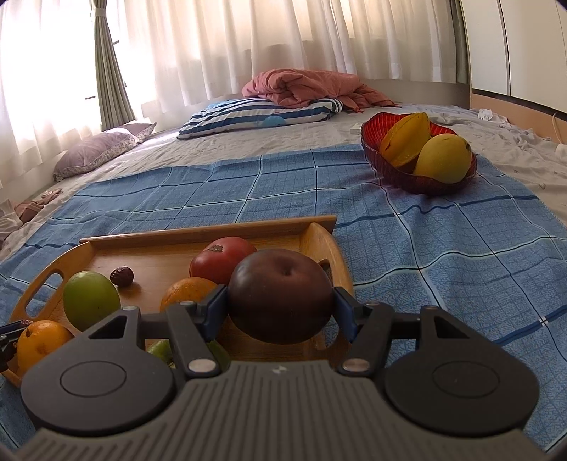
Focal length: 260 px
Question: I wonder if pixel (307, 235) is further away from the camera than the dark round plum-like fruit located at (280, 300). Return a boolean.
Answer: True

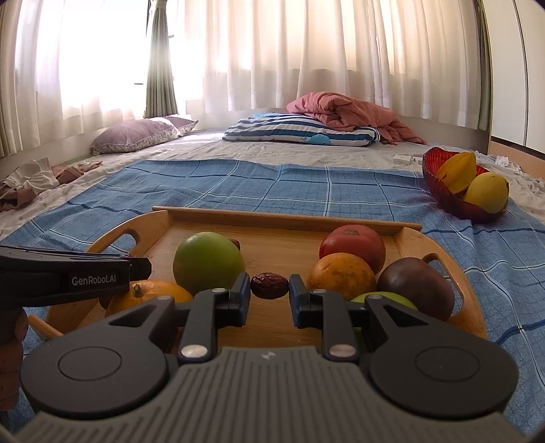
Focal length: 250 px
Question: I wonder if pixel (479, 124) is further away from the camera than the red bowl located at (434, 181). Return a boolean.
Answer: True

